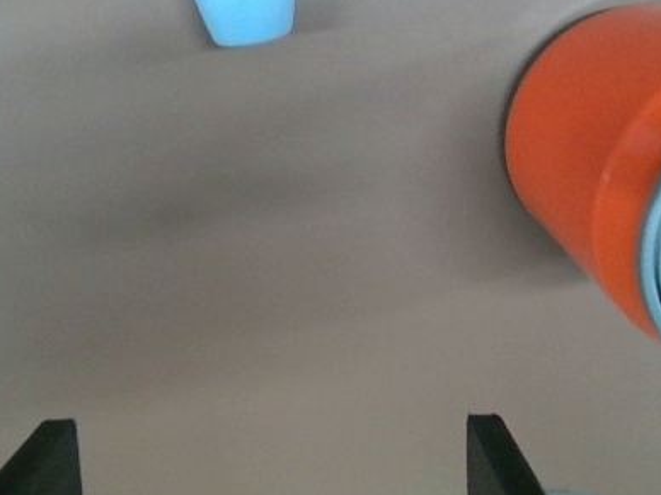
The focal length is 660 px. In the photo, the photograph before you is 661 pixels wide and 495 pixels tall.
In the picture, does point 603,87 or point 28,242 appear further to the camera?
point 28,242

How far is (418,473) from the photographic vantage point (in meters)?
0.630

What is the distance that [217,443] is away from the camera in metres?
0.608

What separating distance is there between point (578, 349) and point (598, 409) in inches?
2.70

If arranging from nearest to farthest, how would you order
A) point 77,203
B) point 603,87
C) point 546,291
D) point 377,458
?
point 603,87, point 77,203, point 546,291, point 377,458

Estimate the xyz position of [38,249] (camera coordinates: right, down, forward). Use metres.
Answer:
(-0.232, 0.001, 0.520)

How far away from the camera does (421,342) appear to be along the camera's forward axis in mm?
569

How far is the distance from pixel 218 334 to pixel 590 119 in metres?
0.340

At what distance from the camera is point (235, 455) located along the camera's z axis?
2.015 ft

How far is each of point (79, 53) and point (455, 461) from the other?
1.562 feet

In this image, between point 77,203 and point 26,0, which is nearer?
point 26,0

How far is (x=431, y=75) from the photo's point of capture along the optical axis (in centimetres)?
47.1

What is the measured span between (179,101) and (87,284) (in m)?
0.174

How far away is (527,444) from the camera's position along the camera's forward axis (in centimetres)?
61.9

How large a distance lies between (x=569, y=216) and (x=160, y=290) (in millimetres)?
322

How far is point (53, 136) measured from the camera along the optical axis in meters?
0.481

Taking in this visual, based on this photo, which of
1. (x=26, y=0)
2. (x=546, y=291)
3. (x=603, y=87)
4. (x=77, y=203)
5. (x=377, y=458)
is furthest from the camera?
(x=377, y=458)

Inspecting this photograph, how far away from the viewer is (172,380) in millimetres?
577

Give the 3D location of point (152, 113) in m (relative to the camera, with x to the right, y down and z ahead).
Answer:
(-0.131, -0.099, 0.476)

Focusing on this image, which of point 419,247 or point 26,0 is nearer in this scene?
point 26,0

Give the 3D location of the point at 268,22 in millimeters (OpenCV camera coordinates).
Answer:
(-39, -139, 397)

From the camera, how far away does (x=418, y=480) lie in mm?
633

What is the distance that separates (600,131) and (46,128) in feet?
1.240
